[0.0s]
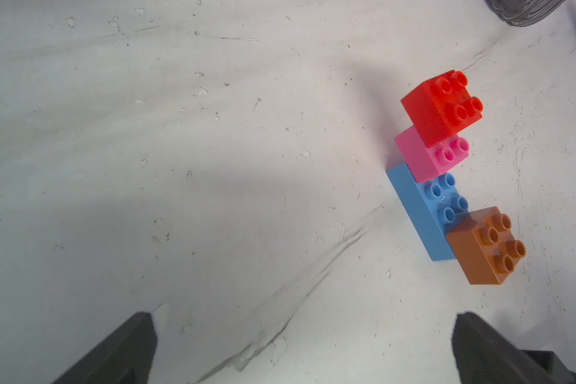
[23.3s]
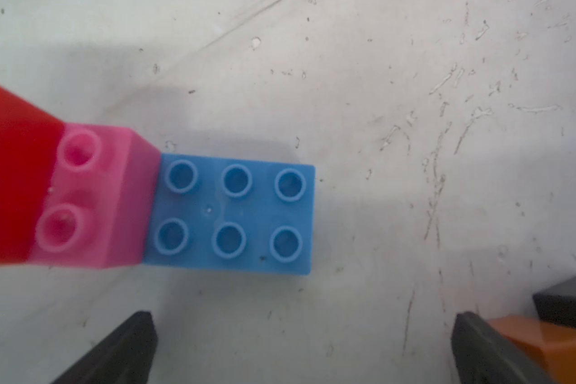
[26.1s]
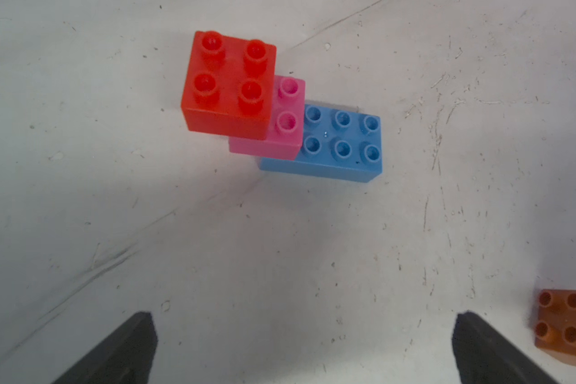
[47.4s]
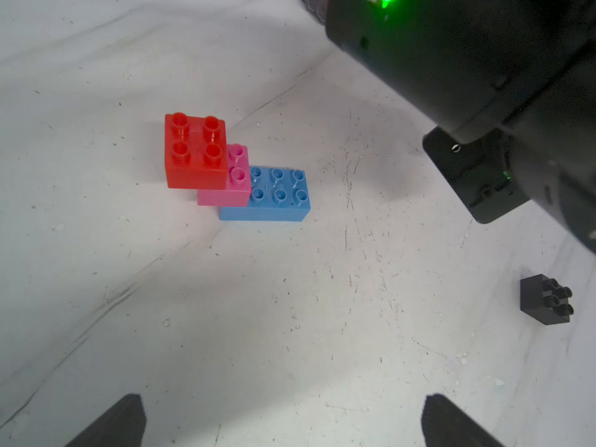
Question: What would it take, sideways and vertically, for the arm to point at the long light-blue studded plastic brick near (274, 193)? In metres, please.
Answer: Left by 0.009 meters; up by 0.032 meters

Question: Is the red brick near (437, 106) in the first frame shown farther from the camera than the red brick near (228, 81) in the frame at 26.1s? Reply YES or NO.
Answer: YES

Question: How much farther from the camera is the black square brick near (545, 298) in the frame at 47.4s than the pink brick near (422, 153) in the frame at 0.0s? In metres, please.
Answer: 0.072 meters

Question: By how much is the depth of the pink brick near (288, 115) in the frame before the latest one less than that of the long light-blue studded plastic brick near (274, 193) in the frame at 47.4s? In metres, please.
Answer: 0.066 meters

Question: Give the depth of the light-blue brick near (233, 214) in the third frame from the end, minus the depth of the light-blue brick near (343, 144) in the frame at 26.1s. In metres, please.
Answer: -0.065 meters

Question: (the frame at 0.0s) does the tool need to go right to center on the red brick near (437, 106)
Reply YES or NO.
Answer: YES

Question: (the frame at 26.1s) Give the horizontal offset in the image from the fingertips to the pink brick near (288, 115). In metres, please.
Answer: Left by 0.009 meters

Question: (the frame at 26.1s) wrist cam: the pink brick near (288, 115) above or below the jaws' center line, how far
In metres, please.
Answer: Up by 0.044 meters

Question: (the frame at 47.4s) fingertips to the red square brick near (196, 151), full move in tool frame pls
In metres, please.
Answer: Left by 0.048 meters; up by 0.063 meters; forward by 0.094 meters

